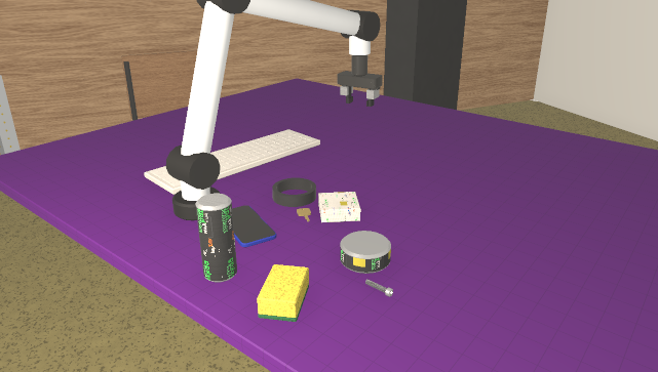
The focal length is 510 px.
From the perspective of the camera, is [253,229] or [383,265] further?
[253,229]

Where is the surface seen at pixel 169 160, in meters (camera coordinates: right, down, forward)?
(-0.304, -0.049, 0.982)

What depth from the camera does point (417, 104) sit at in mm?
1734

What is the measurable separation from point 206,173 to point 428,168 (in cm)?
53.4

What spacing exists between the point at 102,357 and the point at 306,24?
4.866 feet

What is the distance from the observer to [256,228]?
3.124 ft

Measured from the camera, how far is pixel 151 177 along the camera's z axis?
115.4cm

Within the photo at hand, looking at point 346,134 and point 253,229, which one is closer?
point 253,229

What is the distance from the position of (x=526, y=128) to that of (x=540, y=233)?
0.636 m

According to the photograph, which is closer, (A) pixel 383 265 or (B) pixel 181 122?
(A) pixel 383 265

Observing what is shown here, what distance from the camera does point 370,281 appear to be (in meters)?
0.798

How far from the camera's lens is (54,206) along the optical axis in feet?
3.455

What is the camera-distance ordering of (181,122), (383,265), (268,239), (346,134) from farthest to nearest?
1. (181,122)
2. (346,134)
3. (268,239)
4. (383,265)

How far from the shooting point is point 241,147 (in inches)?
51.65

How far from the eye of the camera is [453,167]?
1.229 meters

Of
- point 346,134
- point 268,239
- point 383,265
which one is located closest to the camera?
point 383,265

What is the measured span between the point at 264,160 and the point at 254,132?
0.794ft

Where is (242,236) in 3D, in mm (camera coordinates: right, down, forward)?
(-155, 90, 926)

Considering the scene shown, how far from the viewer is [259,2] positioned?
0.967 meters

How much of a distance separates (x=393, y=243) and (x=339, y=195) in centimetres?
17.2

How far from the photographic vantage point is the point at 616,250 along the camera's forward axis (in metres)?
0.890

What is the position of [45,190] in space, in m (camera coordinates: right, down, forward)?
(-0.615, 0.008, 1.124)

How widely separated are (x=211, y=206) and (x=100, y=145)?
0.772 metres
